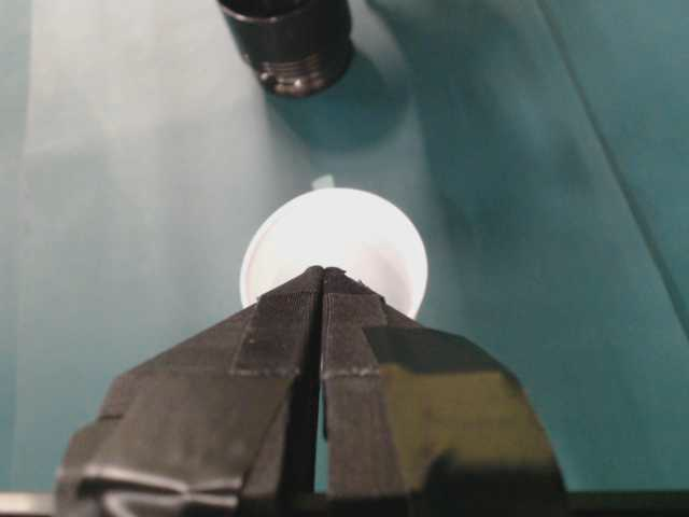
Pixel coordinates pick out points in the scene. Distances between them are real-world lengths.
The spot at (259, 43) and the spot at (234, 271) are twelve centimetres apart.
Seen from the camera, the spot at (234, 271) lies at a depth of thirty-seven centimetres.
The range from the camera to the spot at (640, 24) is thirty-nine centimetres.
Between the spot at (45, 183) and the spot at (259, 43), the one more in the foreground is the spot at (259, 43).
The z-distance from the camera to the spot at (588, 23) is forty centimetres.
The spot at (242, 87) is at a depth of forty-three centimetres.
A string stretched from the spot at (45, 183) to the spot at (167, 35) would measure thirteen centimetres.
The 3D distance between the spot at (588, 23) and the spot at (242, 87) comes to twenty-two centimetres.
